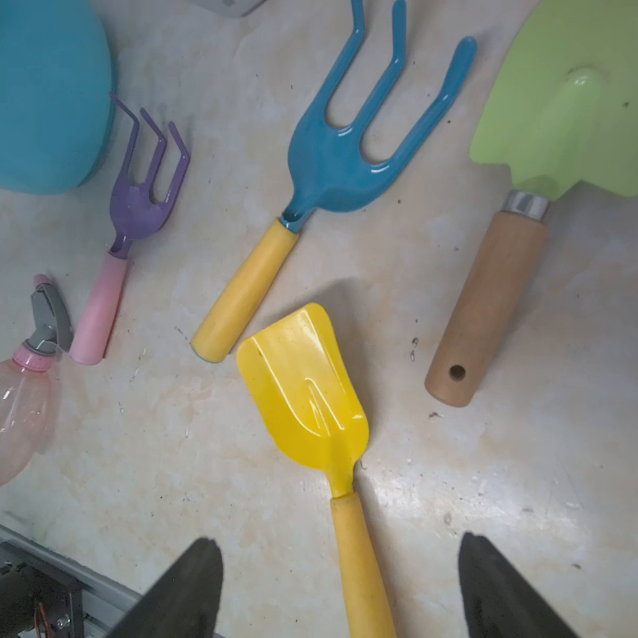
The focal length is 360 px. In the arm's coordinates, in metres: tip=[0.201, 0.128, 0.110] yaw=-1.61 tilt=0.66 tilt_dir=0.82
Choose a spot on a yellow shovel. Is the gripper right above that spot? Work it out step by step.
Yellow shovel: pixel (307, 397)
Where the gripper would land: (442, 436)
Gap right in the image ≈ -0.075 m
Gap up in the image ≈ 0.012 m
Image right, in the arm's axes = (cos(yaw), sin(yaw)) = (cos(-1.61), sin(-1.61)) = (-0.039, -0.999)
Image up, in the arm's axes = (-sin(yaw), cos(yaw)) = (0.999, -0.039)
Move = gap right × image right + gap up × image up = -0.075 × (-0.039, -0.999) + 0.012 × (0.999, -0.039) = (0.015, 0.074) m
Target = tip + move = (0.201, 0.128) + (0.015, 0.074) = (0.216, 0.202) m
Distance to move = √(0.015² + 0.074²) = 0.076 m
Lined up (within 0.02 m)? 0.076 ≥ 0.02, so no
